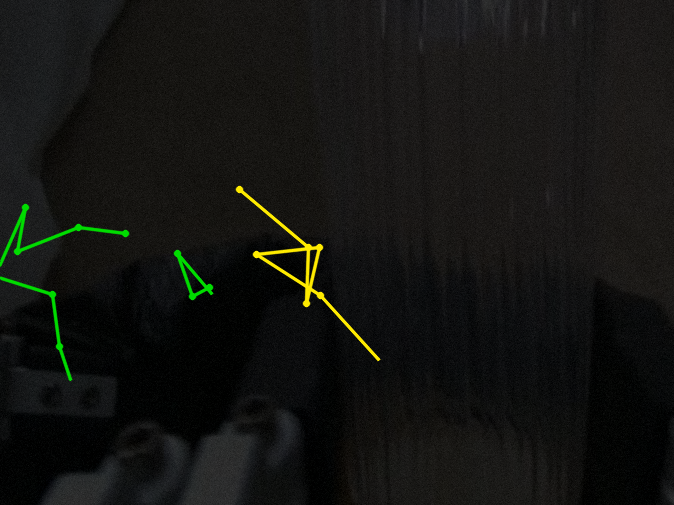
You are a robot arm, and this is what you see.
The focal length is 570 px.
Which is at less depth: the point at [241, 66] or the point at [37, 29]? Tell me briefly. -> The point at [37, 29] is closest.
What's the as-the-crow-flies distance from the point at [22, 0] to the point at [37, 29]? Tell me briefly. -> Roughly 3.0cm in a straight line.
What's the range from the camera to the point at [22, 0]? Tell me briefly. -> Estimated at 76.6cm.
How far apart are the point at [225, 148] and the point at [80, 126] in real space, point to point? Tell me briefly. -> Roughly 20.6cm in a straight line.
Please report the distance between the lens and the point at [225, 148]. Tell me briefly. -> Maybe 87.8cm.
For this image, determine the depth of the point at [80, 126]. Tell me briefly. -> Approximately 87.7cm.
